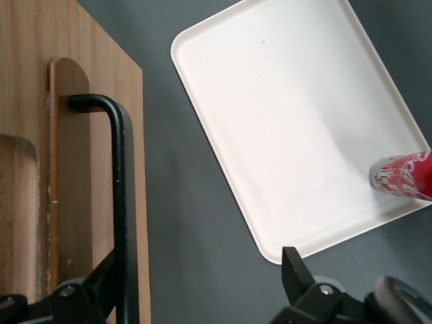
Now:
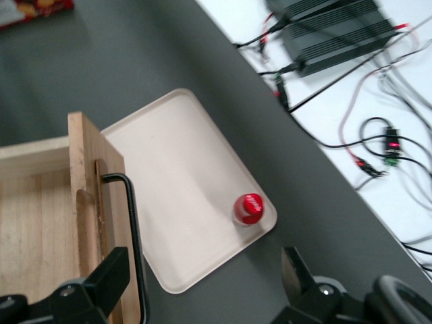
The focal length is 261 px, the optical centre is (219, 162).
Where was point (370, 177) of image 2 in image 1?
out of view
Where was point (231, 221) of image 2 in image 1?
[367, 182]
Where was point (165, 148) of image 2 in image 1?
[280, 61]
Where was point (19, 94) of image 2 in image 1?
out of view
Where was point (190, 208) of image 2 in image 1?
[308, 154]
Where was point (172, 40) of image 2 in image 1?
out of view
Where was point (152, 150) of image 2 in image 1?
[261, 62]
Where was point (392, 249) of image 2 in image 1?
out of view
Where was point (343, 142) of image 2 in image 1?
out of view
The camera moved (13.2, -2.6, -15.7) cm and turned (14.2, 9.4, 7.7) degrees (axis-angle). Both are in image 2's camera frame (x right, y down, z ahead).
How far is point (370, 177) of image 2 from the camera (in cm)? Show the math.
Match in image 1: out of view, so can't triangulate
Estimated depth ≈ 57.3 cm
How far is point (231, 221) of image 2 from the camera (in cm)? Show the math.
Match in image 1: (367, 182)
Lens distortion: small
With the camera's turn undone = (367, 182) rotated by (-14.2, -9.4, -7.7) degrees = (325, 228)
Parallax in x = 325 − 231 = 94 px
Pixels from centre = 325 − 219 = 106 px
Depth = (focal length × move right − pixels from centre × move ahead) / parallax = (261 × 13.2 − 106 × (-15.7)) / 94 = (3445.2 − (-1664.2)) / 94 = 5109.4 / 94 = 54.4 cm
